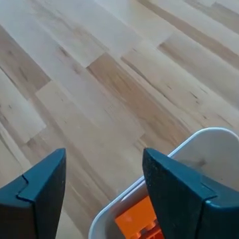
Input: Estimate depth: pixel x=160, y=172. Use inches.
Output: That's 3.5 in.
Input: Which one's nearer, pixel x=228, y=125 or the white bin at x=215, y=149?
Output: Closer: the white bin at x=215, y=149
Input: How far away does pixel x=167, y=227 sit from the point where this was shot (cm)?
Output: The camera is 8.5 cm from pixel x=167, y=227.
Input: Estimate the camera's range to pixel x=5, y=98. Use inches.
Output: Depth: 10.9 in.
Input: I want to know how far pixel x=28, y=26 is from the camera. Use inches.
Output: Pixel x=28, y=26 sits about 12.7 in away.
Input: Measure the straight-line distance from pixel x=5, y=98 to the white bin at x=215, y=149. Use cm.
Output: Just about 25.5 cm.
